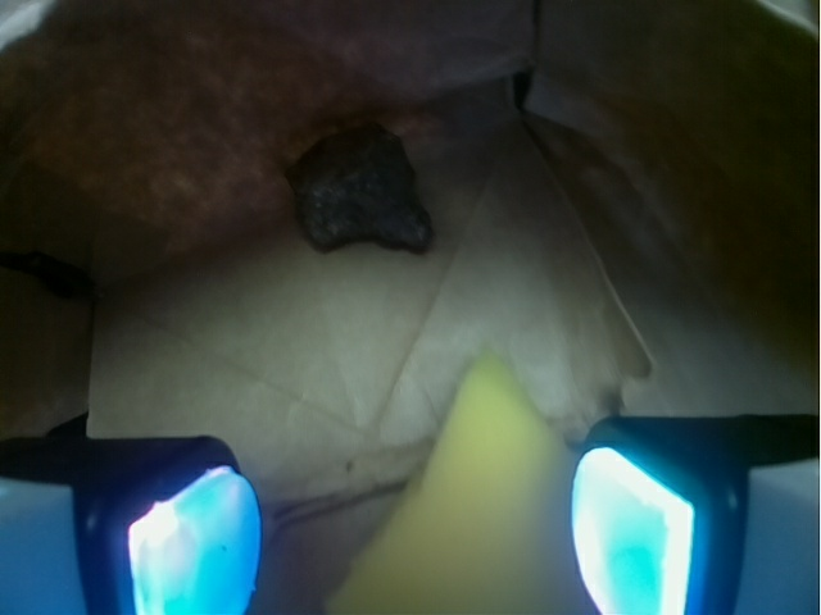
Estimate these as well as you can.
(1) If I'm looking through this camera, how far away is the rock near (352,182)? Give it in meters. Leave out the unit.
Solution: 0.104
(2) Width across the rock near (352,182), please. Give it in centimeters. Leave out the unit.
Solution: 3.3
